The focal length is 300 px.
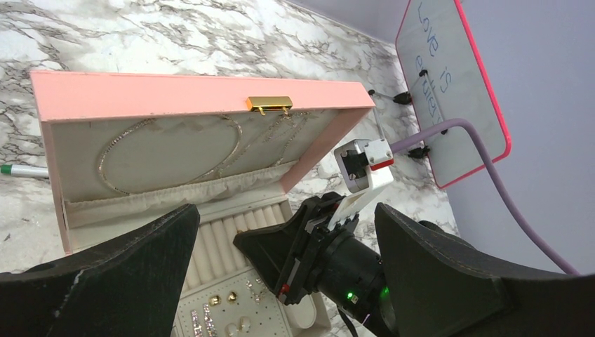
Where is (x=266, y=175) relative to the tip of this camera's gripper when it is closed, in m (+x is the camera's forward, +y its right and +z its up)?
(0.177, -0.029, 0.015)

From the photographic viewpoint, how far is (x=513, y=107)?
700 millimetres

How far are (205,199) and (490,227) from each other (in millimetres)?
723

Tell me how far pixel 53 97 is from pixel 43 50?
0.314 m

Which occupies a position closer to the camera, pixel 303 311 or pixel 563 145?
pixel 303 311

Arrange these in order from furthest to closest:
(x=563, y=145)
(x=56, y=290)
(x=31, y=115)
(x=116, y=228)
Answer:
1. (x=563, y=145)
2. (x=31, y=115)
3. (x=116, y=228)
4. (x=56, y=290)

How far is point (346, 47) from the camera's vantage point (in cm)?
73.5

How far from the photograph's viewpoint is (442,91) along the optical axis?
61.5cm

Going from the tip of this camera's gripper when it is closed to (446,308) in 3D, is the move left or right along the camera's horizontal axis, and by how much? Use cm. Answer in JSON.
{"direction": "right", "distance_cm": 4.5}

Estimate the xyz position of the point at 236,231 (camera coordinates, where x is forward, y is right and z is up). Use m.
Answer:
(0.342, -0.072, -0.067)

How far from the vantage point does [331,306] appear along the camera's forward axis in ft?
1.516

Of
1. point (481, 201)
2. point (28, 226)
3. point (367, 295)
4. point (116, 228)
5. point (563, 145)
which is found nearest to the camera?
point (367, 295)

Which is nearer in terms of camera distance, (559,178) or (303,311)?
(303,311)

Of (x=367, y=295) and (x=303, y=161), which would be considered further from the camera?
(x=303, y=161)

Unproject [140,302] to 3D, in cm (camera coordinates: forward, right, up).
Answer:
(9.4, -5.0, -4.1)

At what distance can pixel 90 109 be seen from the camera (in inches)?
5.22

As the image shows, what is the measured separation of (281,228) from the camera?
28.0 cm

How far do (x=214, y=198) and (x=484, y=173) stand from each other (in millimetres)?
696

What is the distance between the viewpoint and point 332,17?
738 mm

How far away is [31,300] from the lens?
56 mm

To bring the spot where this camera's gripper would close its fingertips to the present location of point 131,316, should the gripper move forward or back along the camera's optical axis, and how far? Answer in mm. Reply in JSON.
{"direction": "back", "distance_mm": 60}

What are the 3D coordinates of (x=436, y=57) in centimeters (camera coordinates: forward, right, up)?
(61.1, 27.6, 23.1)

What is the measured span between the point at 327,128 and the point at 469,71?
353mm

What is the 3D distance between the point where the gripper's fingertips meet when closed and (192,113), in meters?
0.071

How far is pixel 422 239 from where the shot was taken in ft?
0.317

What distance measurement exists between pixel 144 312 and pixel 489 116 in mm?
533

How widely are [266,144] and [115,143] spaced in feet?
0.415
